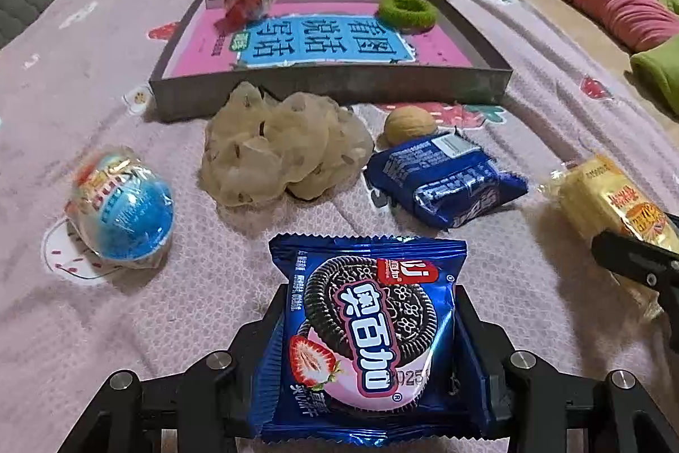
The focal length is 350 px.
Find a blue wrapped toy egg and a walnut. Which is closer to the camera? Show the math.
Blue wrapped toy egg: at (121, 206), depth ≈ 12.2 cm
Walnut: at (409, 125), depth ≈ 21.7 cm
Depths: 12.2 < 21.7
Answer: blue wrapped toy egg
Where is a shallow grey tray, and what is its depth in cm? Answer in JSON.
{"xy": [336, 87], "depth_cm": 25.7}
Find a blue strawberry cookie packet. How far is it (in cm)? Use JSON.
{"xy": [367, 335], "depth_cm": 9.5}
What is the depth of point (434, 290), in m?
0.105
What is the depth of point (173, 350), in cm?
12.0
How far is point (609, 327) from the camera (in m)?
0.150
